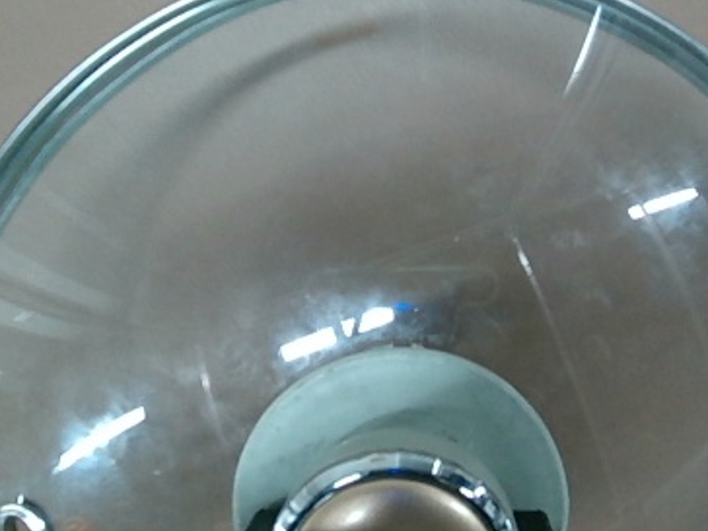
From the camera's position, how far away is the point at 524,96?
18.6 cm

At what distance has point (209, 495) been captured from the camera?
20.7 cm

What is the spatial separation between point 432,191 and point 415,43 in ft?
0.122

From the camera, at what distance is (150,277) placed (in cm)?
20.2

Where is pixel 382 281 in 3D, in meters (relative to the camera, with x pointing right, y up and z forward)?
(0.008, -0.004, 0.200)

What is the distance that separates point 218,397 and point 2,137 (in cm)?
11.4

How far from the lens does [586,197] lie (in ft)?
0.626

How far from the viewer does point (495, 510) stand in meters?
0.129

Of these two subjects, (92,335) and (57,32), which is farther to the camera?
(57,32)

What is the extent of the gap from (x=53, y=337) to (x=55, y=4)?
0.107 m

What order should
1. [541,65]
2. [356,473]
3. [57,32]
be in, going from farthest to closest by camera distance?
[57,32] → [541,65] → [356,473]

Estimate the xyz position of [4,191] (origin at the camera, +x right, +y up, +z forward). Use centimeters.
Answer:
(-6.9, 1.5, 16.0)

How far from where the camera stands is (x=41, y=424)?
0.197m

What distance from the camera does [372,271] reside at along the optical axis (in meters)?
0.200

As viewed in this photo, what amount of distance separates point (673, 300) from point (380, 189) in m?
0.084

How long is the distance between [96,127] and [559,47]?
4.51 inches

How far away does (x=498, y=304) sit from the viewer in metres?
0.197

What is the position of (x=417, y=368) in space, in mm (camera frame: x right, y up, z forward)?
(12, -19, 136)

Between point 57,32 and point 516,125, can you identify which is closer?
point 516,125

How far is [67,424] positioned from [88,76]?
0.299 ft

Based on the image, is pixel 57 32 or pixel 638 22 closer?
pixel 638 22

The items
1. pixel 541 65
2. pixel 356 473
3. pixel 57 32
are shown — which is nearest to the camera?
pixel 356 473

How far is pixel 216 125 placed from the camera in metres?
0.192
